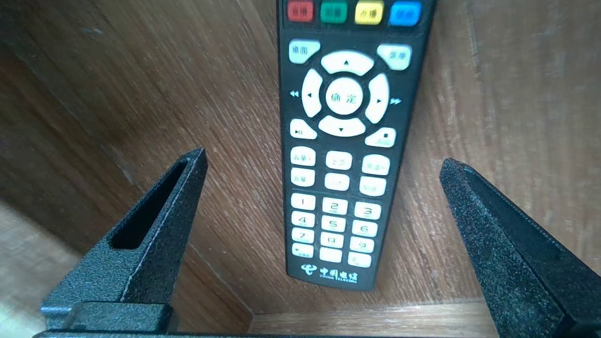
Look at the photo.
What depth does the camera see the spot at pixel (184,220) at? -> Seen from the camera, the spot at pixel (184,220) lies at a depth of 95 millimeters.
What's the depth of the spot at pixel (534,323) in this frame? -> Relative to the camera, the spot at pixel (534,323) sits at a depth of 69 millimeters.
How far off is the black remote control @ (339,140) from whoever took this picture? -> As far as I can tell, the black remote control @ (339,140) is 123 millimeters from the camera.
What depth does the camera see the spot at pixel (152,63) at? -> The camera sees the spot at pixel (152,63) at a depth of 139 millimeters.
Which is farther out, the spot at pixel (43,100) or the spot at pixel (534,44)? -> Looking at the spot at pixel (43,100) and the spot at pixel (534,44), the one further back is the spot at pixel (43,100).
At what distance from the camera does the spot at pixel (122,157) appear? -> Along the camera's viewing axis, the spot at pixel (122,157) is 174 millimeters out.
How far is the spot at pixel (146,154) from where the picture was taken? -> Looking through the camera, the spot at pixel (146,154) is about 171 millimeters away.
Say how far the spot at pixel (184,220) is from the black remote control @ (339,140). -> The vector from the spot at pixel (184,220) to the black remote control @ (339,140) has a length of 66 millimeters.
